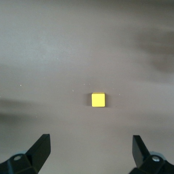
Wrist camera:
The span of the block at (98, 99) from edge to edge is 2.1 in.
Along the camera's viewing axis, the block at (98, 99) is 21.2 in out.
